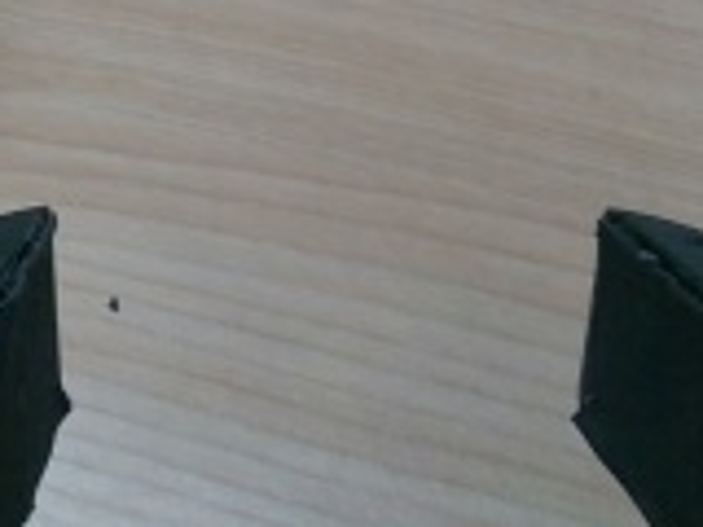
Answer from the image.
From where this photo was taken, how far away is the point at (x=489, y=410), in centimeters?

15.9

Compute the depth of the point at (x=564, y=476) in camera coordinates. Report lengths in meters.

0.153

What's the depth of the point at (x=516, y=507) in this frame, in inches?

5.9

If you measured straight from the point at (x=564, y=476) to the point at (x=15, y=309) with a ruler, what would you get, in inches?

3.8

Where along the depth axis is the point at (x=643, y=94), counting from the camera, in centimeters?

19.9

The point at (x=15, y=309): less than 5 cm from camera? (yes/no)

no

